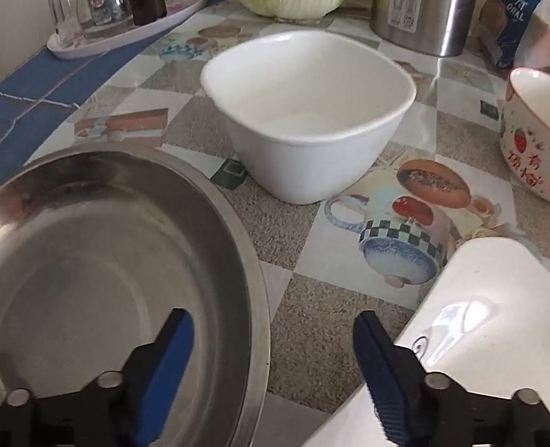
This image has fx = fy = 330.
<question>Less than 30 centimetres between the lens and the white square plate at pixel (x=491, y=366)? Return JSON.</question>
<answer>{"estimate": true}</answer>
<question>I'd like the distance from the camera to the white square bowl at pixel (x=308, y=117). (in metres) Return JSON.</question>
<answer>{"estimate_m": 0.231}</answer>
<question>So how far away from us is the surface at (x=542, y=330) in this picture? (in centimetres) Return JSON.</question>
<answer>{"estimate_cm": 12.4}</answer>
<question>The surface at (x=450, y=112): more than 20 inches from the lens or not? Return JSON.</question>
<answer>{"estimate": false}</answer>
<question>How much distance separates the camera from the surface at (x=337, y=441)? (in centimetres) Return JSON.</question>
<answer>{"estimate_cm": 9.8}</answer>
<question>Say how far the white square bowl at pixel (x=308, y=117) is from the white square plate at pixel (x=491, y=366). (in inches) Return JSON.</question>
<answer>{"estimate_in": 7.8}</answer>
